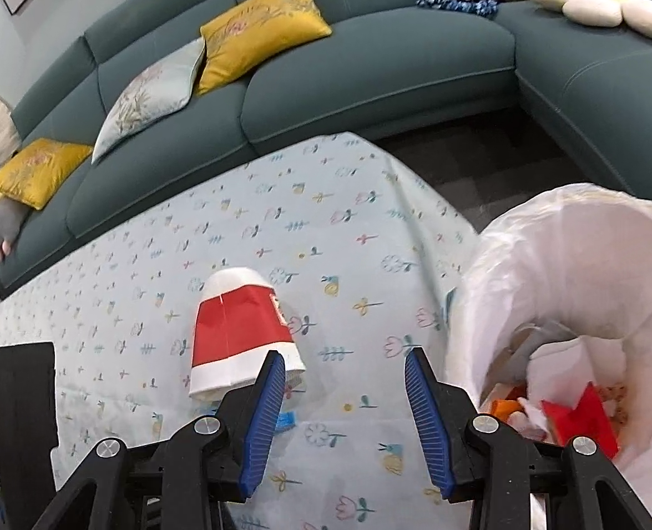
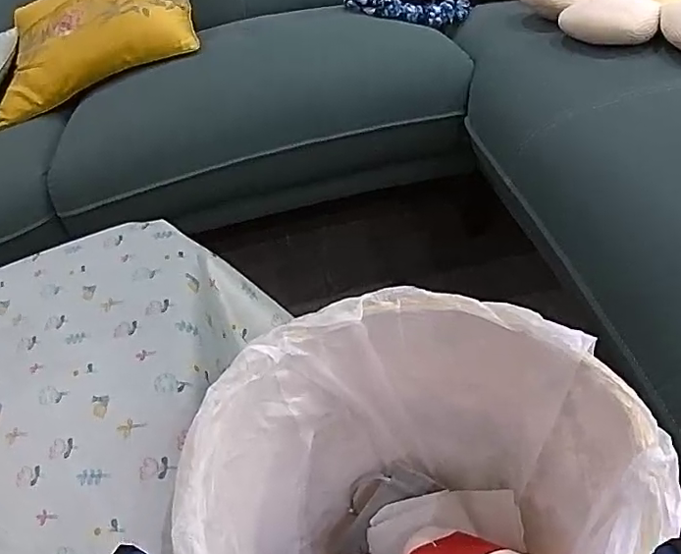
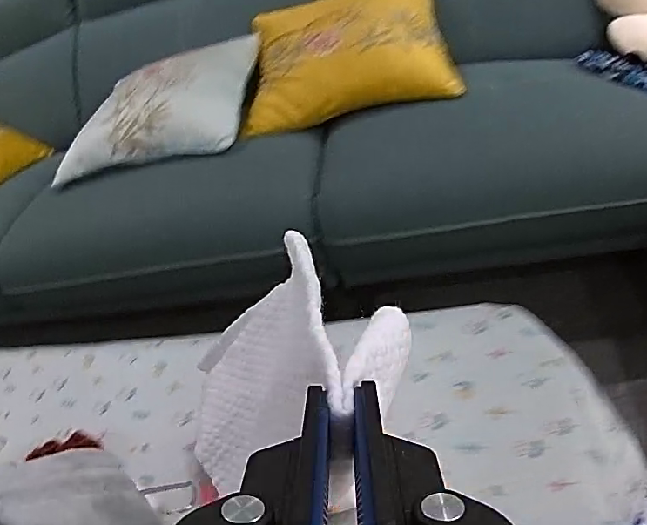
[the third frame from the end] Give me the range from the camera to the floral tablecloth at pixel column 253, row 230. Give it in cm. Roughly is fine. 34 cm.
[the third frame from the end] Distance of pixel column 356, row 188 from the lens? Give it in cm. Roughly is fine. 33 cm.
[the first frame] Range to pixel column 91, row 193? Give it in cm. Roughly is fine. 87 cm.
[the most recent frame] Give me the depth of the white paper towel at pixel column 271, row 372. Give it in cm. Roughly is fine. 18 cm.
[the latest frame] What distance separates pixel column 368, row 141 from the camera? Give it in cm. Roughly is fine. 92 cm.
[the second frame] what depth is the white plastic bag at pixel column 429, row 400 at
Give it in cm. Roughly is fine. 41 cm.
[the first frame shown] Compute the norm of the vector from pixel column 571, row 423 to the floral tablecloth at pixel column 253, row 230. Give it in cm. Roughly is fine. 36 cm.
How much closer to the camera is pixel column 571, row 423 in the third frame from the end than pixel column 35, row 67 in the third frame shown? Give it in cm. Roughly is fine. 115 cm.
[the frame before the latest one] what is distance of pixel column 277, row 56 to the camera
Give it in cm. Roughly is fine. 97 cm.
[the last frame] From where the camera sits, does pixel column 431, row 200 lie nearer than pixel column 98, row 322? Yes.
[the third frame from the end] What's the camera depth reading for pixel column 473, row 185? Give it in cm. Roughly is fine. 87 cm.
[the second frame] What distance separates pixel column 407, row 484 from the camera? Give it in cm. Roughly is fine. 44 cm.
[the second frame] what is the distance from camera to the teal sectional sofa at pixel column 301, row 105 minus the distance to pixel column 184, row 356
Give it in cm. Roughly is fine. 51 cm.
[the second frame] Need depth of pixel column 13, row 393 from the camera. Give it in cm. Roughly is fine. 41 cm.
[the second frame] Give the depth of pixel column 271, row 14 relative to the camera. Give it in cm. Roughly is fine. 125 cm.
